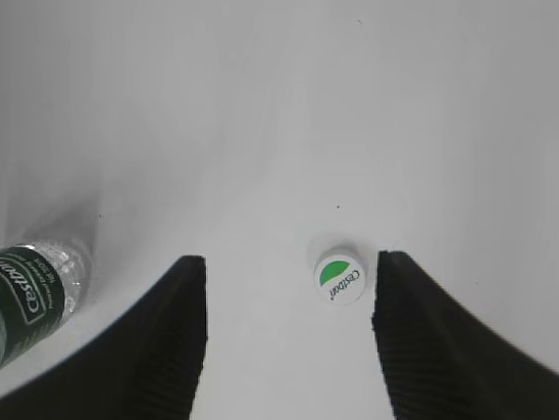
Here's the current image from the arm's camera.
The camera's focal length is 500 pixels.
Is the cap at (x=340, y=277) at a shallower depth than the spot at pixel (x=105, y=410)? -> No.
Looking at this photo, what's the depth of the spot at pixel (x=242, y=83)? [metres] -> About 0.292 metres from the camera.
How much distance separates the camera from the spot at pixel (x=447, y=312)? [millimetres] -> Depth: 90 millimetres.
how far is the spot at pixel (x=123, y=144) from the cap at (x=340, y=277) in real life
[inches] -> I'd say 6.1 inches.
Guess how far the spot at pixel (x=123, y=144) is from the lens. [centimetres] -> The spot at pixel (x=123, y=144) sits about 31.0 centimetres away.
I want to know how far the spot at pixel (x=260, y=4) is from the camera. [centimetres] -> The camera is 28.2 centimetres from the spot at pixel (x=260, y=4).
